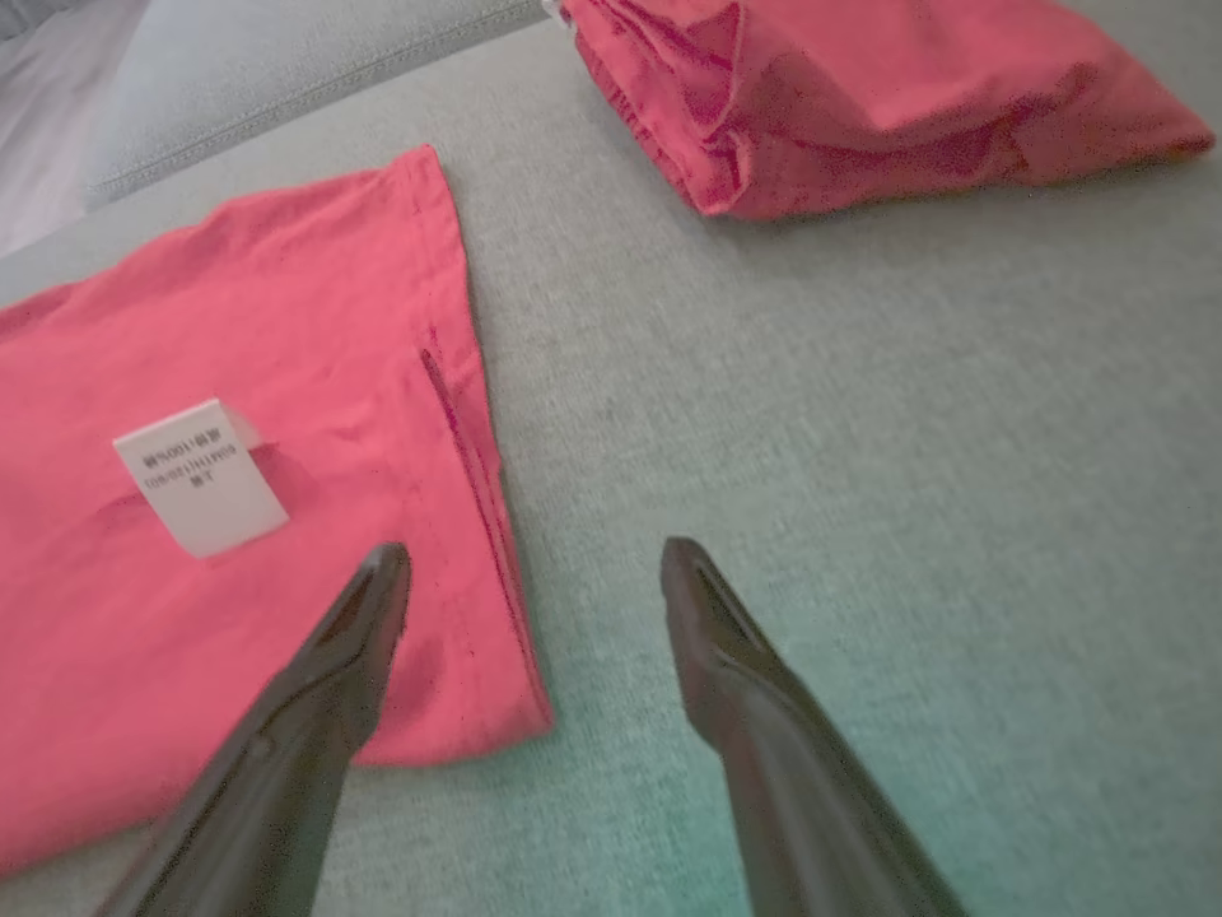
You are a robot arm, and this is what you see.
Edge to edge, the label at (200, 476) spans 27 mm.
A string stretched from the label at (200, 476) to the garment at (28, 508) would measure 91 mm.
In this photo, of the label at (200, 476) and the garment at (28, 508), the more distant one is the garment.
